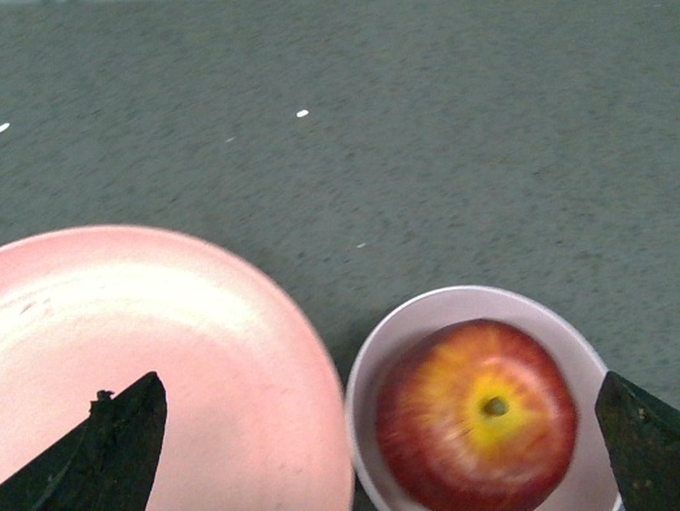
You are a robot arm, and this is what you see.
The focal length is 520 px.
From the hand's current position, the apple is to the right.
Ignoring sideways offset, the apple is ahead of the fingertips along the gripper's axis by 67 mm.
